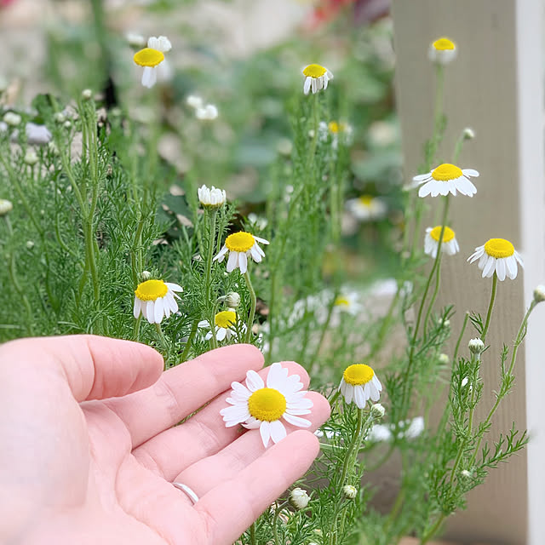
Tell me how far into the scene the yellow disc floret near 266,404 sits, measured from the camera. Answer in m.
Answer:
about 0.254 metres
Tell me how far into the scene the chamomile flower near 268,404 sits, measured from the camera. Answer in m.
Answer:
about 0.254 metres
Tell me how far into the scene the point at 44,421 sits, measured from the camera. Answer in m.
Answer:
about 0.227 metres
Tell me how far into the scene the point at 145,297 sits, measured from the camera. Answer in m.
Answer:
about 0.248 metres
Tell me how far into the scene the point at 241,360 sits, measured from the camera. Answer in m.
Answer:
about 0.262 metres
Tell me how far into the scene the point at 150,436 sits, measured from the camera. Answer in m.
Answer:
about 0.267 metres
